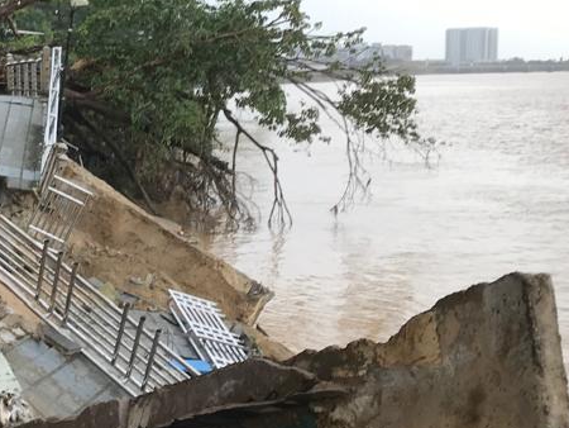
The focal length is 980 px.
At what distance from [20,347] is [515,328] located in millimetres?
6373

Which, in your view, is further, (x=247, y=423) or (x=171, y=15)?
(x=171, y=15)

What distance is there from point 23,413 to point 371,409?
2794 mm

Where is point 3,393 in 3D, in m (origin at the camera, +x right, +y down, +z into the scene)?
(-1.84, 1.18, 6.24)

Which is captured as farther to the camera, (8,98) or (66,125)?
(66,125)

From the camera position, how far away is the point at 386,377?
4.59 meters

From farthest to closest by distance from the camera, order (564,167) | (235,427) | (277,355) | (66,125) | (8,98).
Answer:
(564,167) → (66,125) → (8,98) → (277,355) → (235,427)

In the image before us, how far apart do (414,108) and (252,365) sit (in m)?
17.7

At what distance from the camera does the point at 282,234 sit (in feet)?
88.1

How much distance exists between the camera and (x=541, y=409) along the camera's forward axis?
13.0 feet

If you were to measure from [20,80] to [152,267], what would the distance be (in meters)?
7.66

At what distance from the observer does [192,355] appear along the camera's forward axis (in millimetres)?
12541

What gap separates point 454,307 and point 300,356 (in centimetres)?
93

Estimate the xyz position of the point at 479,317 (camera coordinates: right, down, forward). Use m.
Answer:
(0.81, 0.44, 4.32)

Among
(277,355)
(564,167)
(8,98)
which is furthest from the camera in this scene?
(564,167)

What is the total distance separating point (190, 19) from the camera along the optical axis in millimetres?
20778

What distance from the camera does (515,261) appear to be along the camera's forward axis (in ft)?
82.7

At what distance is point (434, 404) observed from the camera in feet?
14.6

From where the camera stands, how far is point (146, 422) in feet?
15.2

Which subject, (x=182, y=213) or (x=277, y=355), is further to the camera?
(x=182, y=213)

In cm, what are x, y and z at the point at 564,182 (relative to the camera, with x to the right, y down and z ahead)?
(1083, -116, 4098)

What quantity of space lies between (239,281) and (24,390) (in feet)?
24.8

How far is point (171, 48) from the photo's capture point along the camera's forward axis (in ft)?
67.2
